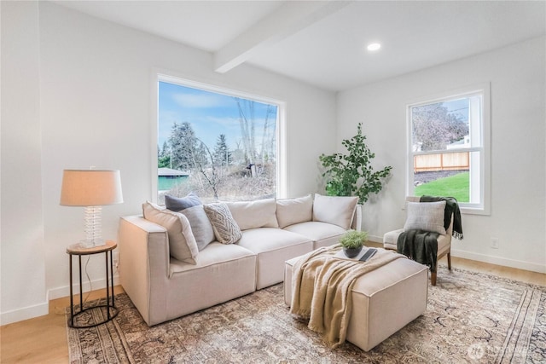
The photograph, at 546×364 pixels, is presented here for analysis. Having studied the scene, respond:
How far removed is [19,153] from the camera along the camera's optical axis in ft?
7.01

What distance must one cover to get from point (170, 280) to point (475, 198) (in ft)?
12.6

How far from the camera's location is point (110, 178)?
2.11 m

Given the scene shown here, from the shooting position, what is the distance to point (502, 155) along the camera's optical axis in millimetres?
3381

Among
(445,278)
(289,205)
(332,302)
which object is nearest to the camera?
(332,302)

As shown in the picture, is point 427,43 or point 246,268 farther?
point 427,43

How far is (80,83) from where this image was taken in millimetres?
2627

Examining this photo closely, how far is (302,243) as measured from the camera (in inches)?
120

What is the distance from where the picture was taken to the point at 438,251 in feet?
9.40

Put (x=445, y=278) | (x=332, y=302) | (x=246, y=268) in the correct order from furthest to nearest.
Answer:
1. (x=445, y=278)
2. (x=246, y=268)
3. (x=332, y=302)

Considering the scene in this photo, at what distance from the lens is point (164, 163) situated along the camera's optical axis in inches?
128

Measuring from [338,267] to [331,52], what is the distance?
8.82ft

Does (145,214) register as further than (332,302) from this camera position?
Yes

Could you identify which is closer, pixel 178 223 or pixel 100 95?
pixel 178 223

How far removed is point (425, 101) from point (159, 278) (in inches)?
161

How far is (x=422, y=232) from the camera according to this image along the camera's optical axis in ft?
10.0

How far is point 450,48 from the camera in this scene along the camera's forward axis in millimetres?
3354

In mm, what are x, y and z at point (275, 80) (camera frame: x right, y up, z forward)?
(32, 1535, 4215)

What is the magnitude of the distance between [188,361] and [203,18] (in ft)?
9.46

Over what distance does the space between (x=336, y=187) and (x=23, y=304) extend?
3.82 meters

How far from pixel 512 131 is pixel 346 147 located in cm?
215

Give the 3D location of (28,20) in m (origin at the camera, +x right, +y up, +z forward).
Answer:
(-1.90, 1.25, 2.17)

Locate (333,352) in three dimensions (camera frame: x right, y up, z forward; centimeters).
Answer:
(38, -107, 175)
